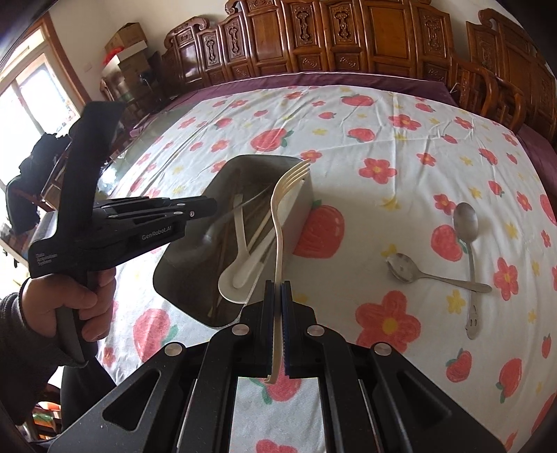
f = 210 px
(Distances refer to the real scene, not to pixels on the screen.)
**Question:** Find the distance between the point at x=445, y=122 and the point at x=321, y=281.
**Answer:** They're about 44.7 cm apart.

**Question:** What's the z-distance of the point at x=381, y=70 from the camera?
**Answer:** About 76.7 cm.

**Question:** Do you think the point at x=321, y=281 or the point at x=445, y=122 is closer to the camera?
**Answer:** the point at x=321, y=281

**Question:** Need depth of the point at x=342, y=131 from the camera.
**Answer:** Its depth is about 34.7 cm.

